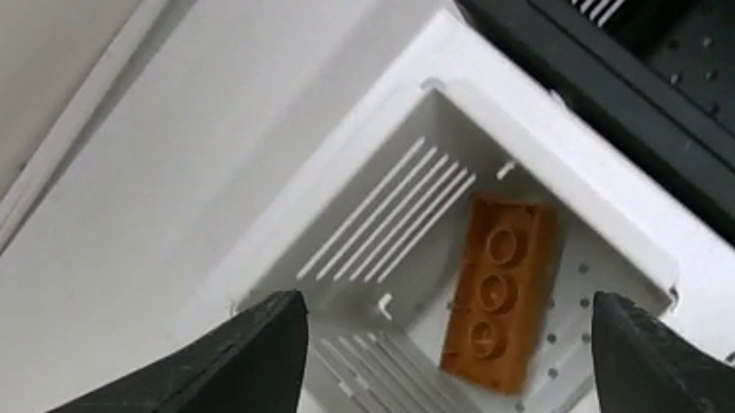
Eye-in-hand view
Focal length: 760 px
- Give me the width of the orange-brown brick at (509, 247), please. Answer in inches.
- Around 1.2 inches across.
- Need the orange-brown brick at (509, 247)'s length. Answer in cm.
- I'd say 6.6 centimetres.
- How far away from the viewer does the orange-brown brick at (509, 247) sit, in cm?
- 26.9 centimetres, roughly.
